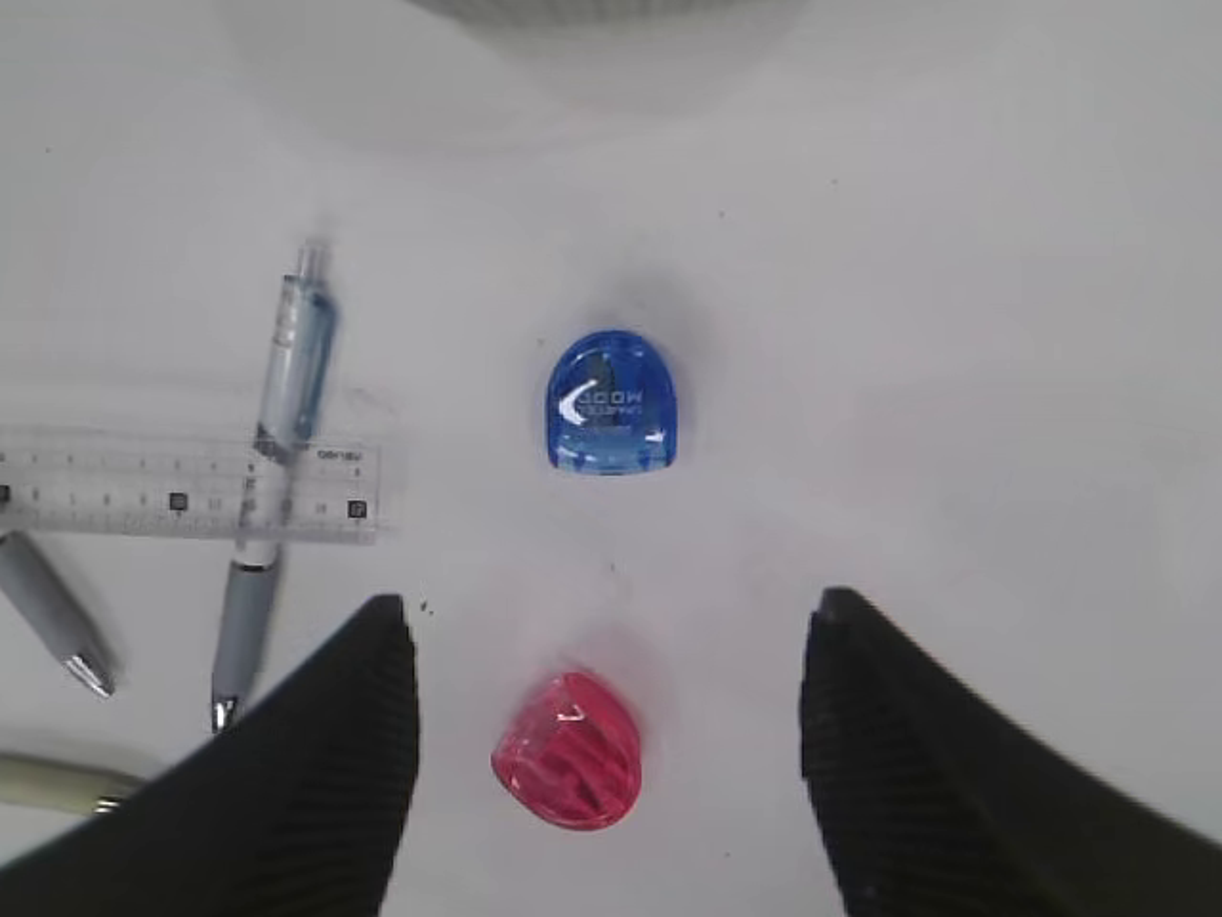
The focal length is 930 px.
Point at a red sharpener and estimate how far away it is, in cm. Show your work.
Location: (571, 747)
Opposite edges: (532, 810), (622, 699)
Apparent size = √((622 − 532)² + (810 − 699)²) = 143 px
True size ≈ 4.0 cm
Distance from the camera = focal length × true size ÷ apparent size = 930 × 4.0 ÷ 143 = 26.0 cm
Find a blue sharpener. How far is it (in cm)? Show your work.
Location: (611, 404)
Opposite edges: (611, 331), (611, 474)
Apparent size = 474 − 331 = 143 px
True size ≈ 4.0 cm
Distance from the camera = focal length × true size ÷ apparent size = 930 × 4.0 ÷ 143 = 26.0 cm
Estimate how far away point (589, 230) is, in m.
0.27
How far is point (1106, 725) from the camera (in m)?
0.28
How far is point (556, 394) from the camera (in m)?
0.26
